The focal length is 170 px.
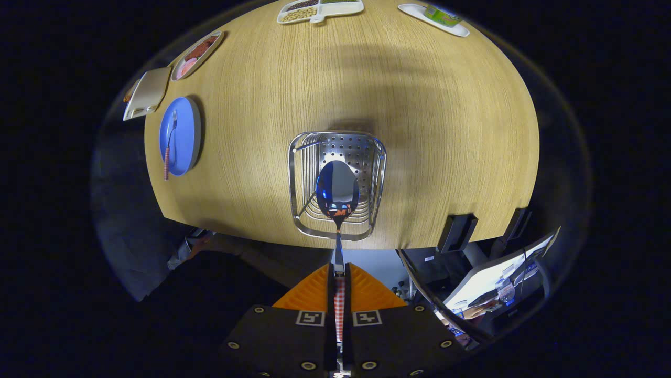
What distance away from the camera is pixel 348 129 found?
0.202m

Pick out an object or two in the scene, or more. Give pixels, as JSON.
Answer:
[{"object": "spoon", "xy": [337, 191]}, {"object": "divided white tray", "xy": [320, 10]}, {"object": "wire cutlery holder", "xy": [301, 173]}, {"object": "green pack", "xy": [434, 18]}, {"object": "blue plate", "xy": [183, 136]}, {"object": "beige tray", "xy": [148, 93]}]

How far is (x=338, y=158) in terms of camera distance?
0.222 meters

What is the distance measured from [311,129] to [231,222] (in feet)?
0.971

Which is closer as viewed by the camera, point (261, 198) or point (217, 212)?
point (261, 198)

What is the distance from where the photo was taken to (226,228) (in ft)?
1.143

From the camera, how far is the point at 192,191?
309 millimetres

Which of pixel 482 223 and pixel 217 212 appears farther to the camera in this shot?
pixel 217 212

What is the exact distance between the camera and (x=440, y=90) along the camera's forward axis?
14.7 centimetres

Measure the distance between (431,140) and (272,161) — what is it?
0.228 metres

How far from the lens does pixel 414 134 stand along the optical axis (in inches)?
7.40

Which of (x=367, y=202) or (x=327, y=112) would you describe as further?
(x=367, y=202)

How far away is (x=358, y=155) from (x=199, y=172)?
33.7 cm

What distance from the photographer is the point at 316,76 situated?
16.7 centimetres

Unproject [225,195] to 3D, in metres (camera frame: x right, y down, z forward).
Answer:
(-0.236, -0.001, 0.296)

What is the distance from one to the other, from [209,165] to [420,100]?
380mm

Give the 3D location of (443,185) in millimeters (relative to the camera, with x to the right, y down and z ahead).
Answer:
(147, -18, 215)

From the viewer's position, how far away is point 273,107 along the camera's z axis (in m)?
0.199
